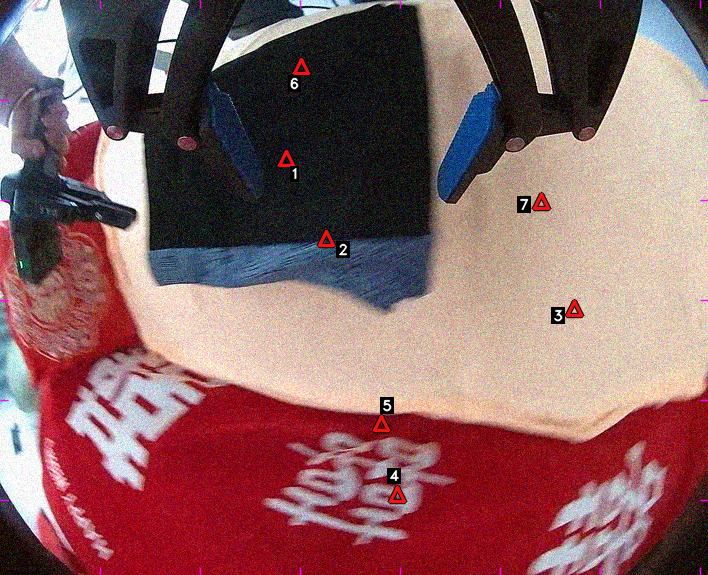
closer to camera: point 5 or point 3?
Point 3.

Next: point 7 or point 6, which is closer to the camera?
Point 6.

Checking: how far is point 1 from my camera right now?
0.157 m.

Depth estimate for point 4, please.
0.207 m.

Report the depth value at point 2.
0.168 m.

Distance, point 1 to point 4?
0.311 m.

